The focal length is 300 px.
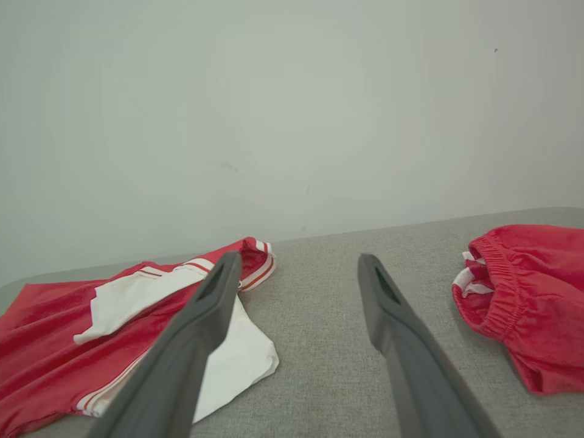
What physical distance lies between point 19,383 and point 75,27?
608mm

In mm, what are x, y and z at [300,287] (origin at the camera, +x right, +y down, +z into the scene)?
(9, 72, 313)

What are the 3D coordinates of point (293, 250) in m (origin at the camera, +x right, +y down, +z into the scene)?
(0.002, 0.041, 0.388)

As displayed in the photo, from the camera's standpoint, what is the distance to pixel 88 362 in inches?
9.99

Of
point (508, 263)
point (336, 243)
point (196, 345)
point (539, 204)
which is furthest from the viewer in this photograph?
point (539, 204)

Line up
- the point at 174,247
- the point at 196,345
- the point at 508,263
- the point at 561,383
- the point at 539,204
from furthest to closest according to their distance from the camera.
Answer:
the point at 174,247 > the point at 539,204 > the point at 508,263 > the point at 561,383 > the point at 196,345

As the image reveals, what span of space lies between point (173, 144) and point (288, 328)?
1.646 ft

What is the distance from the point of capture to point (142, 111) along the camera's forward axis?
60.7 centimetres

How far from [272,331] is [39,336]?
8.87 inches

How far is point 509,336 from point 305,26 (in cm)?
50.9

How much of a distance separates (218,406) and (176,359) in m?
0.18

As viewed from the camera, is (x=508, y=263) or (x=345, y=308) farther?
(x=345, y=308)

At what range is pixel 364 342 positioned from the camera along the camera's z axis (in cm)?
23.2

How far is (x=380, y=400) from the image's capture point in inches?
7.53

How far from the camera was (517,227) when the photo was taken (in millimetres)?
245

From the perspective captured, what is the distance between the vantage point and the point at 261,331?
10.57 inches

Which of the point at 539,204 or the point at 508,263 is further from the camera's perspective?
the point at 539,204

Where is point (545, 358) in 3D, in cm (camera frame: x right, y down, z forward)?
(14.9, 8.3, 16.7)

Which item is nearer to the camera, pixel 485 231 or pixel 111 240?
pixel 485 231

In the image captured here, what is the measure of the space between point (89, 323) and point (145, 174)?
1.449ft

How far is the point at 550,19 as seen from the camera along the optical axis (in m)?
0.41

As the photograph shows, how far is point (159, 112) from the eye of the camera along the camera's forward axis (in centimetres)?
60.2

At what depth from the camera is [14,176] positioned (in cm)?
73.4
